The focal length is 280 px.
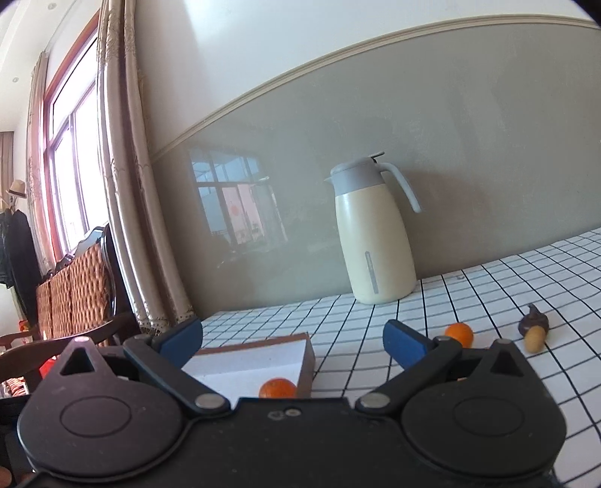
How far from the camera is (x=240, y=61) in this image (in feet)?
2.11

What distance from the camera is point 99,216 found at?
119.9 centimetres

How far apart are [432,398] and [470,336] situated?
0.25 m

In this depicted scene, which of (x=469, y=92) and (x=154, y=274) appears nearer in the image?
(x=469, y=92)

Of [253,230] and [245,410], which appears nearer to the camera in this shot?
[245,410]

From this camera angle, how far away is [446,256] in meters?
0.53

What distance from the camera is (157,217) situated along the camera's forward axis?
748 millimetres

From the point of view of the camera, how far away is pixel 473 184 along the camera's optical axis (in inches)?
19.05

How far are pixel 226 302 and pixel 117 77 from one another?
87.3 cm

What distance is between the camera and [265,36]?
599 millimetres

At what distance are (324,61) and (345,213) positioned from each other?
393 mm

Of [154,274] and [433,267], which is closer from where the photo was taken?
[433,267]

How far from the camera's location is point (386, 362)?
304 mm

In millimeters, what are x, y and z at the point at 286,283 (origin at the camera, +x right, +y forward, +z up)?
(-20, 697, -73)

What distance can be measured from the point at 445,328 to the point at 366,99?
0.49 meters

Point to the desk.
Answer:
[376, 338]

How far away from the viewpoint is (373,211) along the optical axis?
0.47m

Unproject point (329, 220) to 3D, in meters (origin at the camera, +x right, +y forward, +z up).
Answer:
(0.078, 0.626, 0.076)
